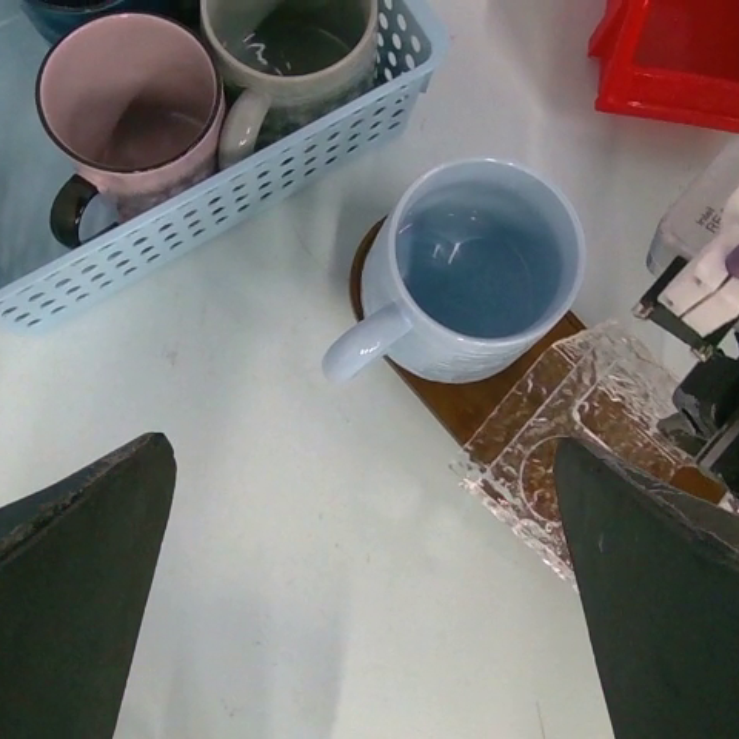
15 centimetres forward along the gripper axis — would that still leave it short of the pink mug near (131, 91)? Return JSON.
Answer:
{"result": true}
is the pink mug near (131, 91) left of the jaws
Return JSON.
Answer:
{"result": true}
